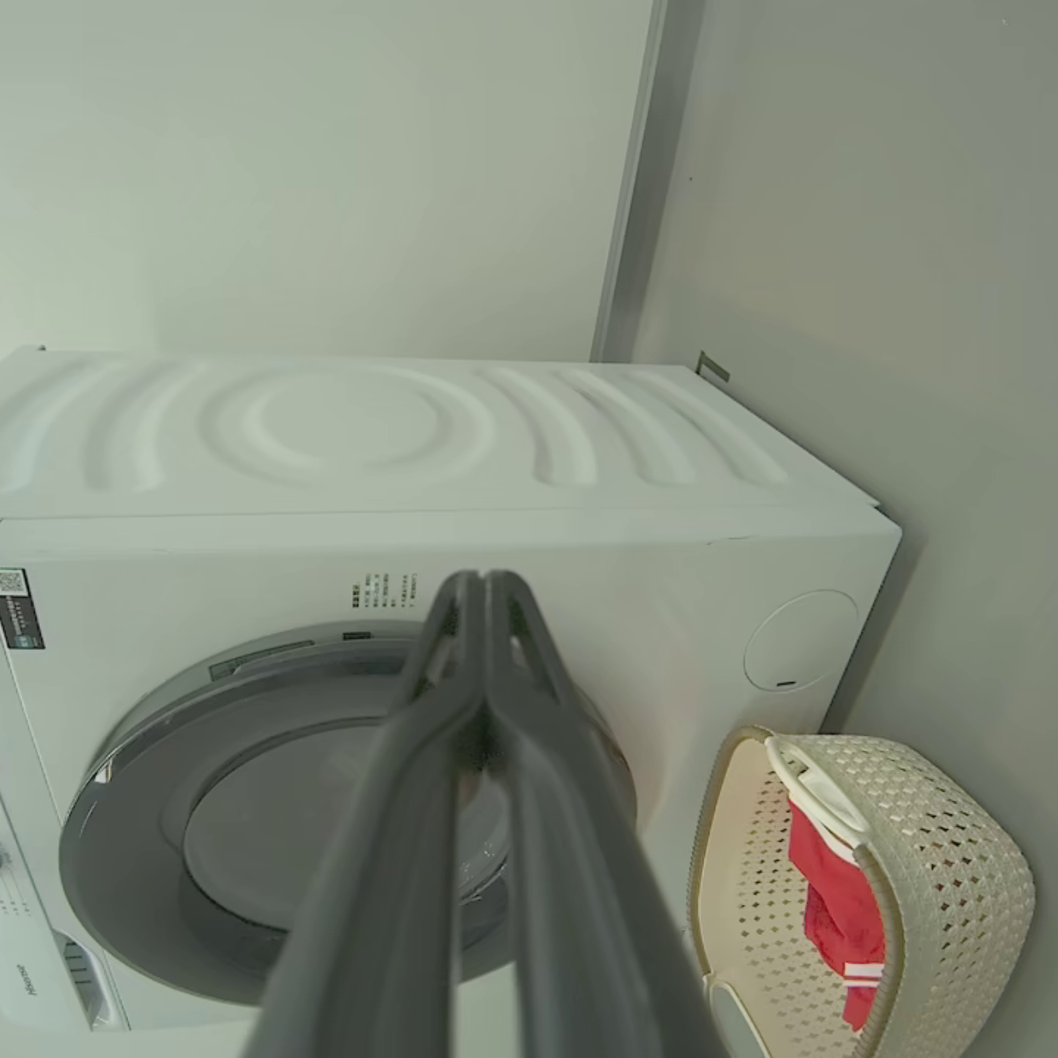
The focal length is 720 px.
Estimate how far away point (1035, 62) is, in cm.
45.7
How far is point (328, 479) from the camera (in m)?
0.58
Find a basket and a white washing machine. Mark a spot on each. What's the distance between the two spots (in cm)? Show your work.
Basket: pixel (938, 857), depth: about 43.9 cm
White washing machine: pixel (122, 575), depth: about 47.3 cm
Offset across the image: about 54.7 cm
Depth offset = 47.3 - 43.9 = 3.4 cm
Distance = sqrt(offset across the image^2 + depth offset^2) = sqrt(54.7^2 + 3.4^2) = 54.8 cm
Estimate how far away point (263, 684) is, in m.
0.49
